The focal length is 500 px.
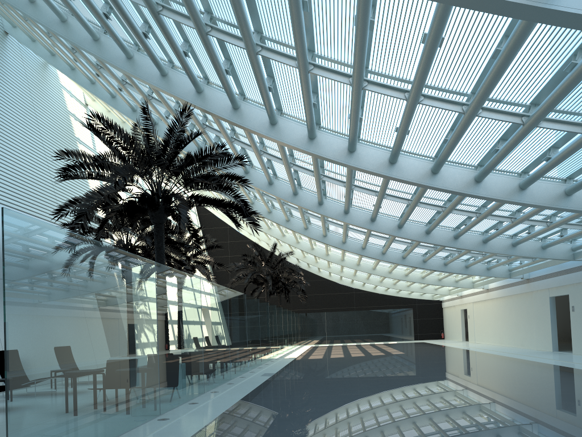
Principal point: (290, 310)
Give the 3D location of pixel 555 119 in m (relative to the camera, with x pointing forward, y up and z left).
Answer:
(7.88, 3.04, -4.21)

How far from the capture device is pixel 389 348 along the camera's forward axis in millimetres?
30136

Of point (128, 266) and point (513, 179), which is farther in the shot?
point (513, 179)

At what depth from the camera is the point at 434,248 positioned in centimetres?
1998

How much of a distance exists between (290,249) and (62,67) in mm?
19867

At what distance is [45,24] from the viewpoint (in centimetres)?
1196

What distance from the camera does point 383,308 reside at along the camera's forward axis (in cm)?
4153

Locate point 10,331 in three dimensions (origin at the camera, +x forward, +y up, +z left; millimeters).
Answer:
(4695, -195, 2657)

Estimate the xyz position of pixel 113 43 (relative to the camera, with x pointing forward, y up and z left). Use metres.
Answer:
(11.78, 6.35, 4.21)

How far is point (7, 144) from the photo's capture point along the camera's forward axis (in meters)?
16.8

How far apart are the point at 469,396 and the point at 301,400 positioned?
323cm

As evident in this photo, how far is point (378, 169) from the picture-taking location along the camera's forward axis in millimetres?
11104

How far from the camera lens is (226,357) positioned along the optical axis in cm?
1370

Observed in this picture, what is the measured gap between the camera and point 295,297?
42.3m

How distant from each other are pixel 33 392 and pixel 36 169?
16.0m

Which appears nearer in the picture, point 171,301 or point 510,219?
point 171,301

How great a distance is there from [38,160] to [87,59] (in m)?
5.59

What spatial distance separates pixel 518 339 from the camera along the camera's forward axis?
79.9 feet

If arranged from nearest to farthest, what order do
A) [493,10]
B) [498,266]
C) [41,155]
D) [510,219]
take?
[493,10], [510,219], [41,155], [498,266]

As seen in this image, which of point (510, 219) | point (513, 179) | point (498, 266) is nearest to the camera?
point (513, 179)

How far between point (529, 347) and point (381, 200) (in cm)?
1303

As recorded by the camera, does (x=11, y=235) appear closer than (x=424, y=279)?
Yes

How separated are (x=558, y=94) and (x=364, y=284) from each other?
3305 cm
